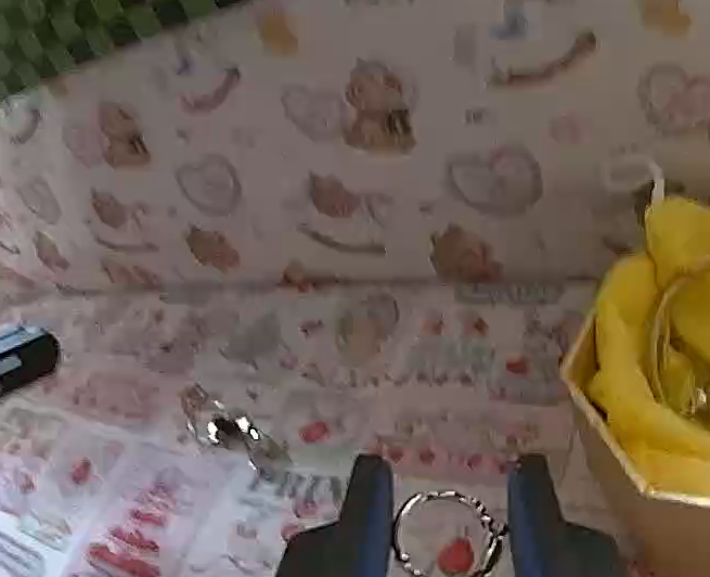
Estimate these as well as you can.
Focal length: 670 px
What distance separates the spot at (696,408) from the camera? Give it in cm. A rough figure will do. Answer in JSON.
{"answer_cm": 17}
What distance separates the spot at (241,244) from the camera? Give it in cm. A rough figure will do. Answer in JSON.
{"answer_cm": 32}
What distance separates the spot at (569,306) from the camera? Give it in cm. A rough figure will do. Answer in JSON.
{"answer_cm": 24}
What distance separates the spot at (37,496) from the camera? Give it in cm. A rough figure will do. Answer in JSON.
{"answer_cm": 27}
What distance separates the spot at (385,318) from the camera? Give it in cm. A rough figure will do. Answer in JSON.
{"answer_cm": 28}
